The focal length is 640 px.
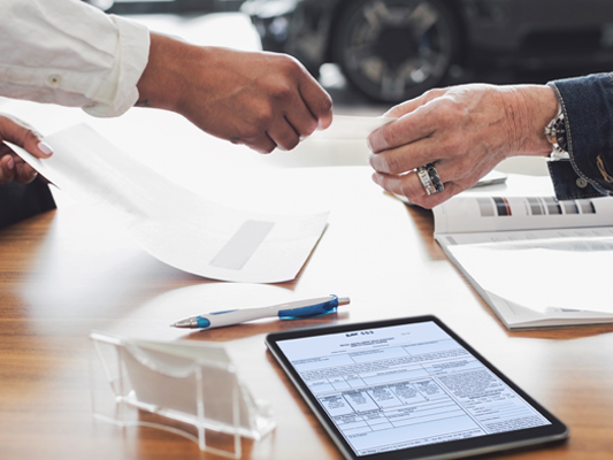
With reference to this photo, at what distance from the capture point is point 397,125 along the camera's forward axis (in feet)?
2.90

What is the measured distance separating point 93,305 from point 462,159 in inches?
21.1

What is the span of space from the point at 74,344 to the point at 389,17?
3.06 metres

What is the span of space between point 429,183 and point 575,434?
1.61 feet

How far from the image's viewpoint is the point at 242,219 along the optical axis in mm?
1048

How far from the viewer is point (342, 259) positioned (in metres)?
0.90

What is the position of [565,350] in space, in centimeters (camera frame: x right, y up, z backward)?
(26, -12, -63)

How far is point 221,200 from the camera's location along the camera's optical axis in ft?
3.93

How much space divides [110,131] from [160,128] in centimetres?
18

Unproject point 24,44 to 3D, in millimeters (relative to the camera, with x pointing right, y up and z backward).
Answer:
(-329, 217, -762)

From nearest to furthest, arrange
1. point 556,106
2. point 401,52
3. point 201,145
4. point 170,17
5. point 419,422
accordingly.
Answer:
1. point 419,422
2. point 556,106
3. point 201,145
4. point 401,52
5. point 170,17

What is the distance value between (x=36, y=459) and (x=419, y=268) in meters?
0.53

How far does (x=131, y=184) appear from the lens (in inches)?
39.7

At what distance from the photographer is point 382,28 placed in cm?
340

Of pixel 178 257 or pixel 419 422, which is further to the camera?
pixel 178 257

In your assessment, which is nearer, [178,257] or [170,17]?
[178,257]

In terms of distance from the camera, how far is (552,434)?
0.48m

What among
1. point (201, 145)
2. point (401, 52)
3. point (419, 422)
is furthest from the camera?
point (401, 52)

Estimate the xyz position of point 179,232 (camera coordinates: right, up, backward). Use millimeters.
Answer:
(-186, -4, -953)

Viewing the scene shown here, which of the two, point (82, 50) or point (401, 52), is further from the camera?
point (401, 52)

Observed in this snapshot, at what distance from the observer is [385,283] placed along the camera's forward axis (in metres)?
0.81

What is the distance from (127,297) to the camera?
798 millimetres

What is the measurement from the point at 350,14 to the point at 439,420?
320 cm
